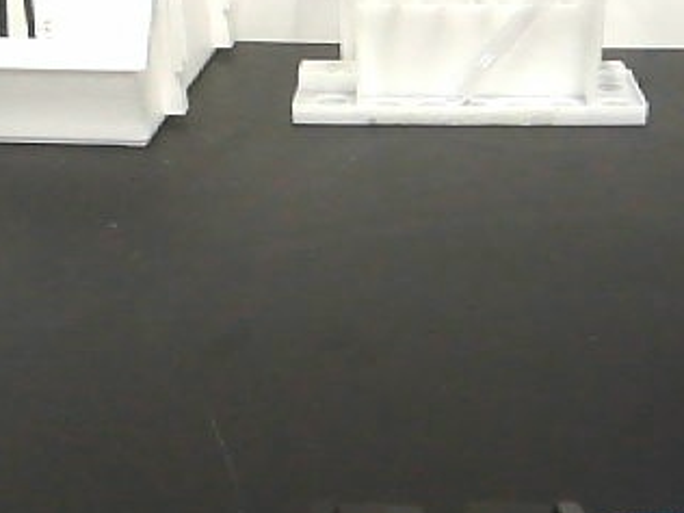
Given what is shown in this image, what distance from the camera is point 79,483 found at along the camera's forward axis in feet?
1.211

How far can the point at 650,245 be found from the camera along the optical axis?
519mm

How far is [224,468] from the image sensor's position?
1.221ft

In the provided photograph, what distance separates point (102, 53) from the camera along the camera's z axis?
0.618m

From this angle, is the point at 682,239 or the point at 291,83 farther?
the point at 291,83

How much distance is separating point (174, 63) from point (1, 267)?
0.683 feet

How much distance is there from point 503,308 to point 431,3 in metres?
0.276

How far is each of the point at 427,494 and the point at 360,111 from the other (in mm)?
365

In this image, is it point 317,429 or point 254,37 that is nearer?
point 317,429

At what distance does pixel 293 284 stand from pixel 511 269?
102mm

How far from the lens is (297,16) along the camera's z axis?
0.832m

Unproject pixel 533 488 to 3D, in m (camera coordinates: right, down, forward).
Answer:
(0.064, 0.078, 0.354)

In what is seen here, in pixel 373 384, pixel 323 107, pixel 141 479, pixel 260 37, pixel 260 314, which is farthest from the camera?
pixel 260 37

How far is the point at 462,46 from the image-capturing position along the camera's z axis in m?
0.686

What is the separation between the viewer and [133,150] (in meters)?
0.643

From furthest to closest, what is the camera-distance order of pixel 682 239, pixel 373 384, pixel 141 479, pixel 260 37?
pixel 260 37 > pixel 682 239 > pixel 373 384 > pixel 141 479

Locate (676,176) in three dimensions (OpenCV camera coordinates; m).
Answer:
(0.188, -0.046, 0.593)

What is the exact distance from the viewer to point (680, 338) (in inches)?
17.33

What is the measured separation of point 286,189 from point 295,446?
0.767ft

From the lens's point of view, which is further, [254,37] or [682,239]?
[254,37]

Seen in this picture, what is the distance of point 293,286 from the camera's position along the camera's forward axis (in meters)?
0.490

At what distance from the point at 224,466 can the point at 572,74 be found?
1.359ft

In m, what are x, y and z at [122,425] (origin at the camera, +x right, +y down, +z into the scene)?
(-0.079, 0.062, 0.399)
